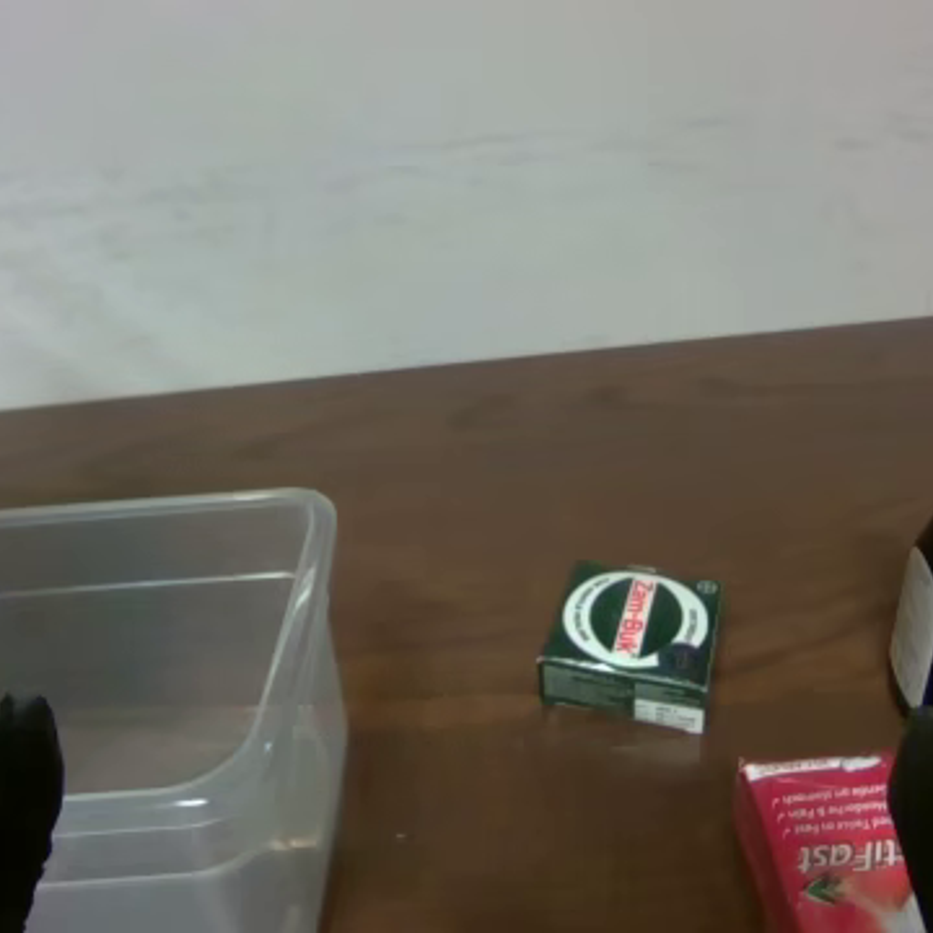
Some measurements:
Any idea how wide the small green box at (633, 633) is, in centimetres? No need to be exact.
6
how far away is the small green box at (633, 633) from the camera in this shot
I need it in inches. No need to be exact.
13
